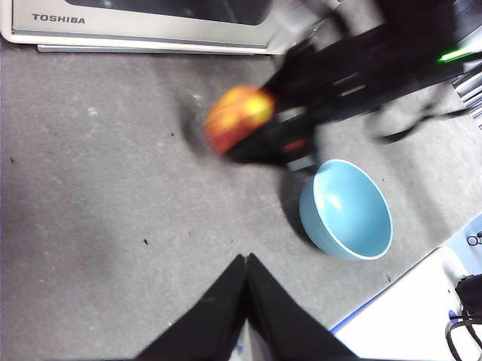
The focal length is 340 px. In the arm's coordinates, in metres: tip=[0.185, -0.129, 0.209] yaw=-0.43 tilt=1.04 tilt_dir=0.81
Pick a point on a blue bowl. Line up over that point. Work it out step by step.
Blue bowl: at (345, 216)
Going straight down, the gripper lands at: (128, 345)
Offset right in the picture ≈ 0.249 m
Offset up in the picture ≈ 0.170 m
Picture right, in the arm's axes = (cos(yaw), sin(yaw)) = (cos(-0.43), sin(-0.43)) = (0.909, -0.417)
Picture up, in the arm's axes = (-sin(yaw), cos(yaw)) = (0.417, 0.909)
Move = offset right × picture right + offset up × picture up = 0.249 × (0.909, -0.417) + 0.170 × (0.417, 0.909) = (0.297, 0.051) m
Goal = tip + move = (0.185, -0.129) + (0.297, 0.051) = (0.482, -0.078) m
Distance to move = √(0.297² + 0.051²) = 0.301 m
Lined up already (within 0.02 m)? 0.301 ≥ 0.02, so no
